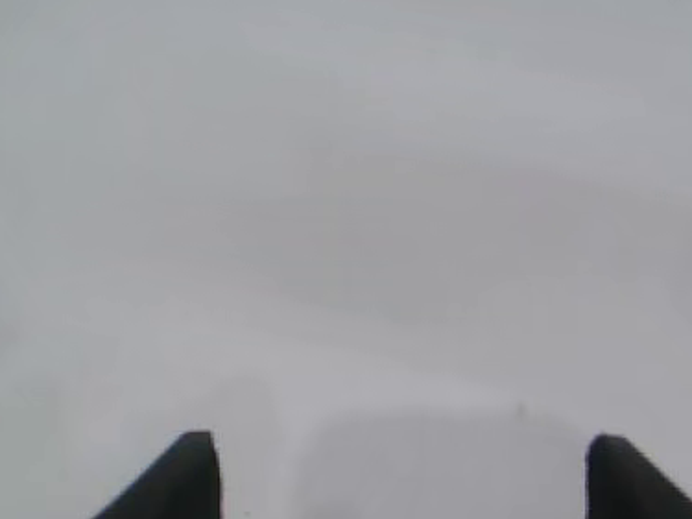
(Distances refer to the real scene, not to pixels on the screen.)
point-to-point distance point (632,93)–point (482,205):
0.060 m
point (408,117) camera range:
0.282 m
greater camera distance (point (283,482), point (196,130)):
point (196,130)
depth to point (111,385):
0.254 m
